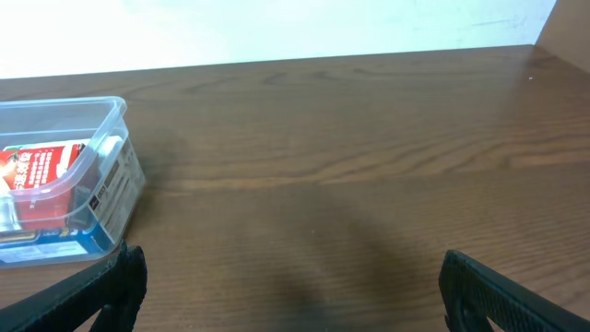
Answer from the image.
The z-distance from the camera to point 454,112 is 43 centimetres.
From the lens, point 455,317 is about 9 centimetres away.
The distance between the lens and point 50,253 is 25 centimetres.
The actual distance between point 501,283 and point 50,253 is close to 32 centimetres.
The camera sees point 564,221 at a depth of 28 centimetres.
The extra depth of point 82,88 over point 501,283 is 45 centimetres.
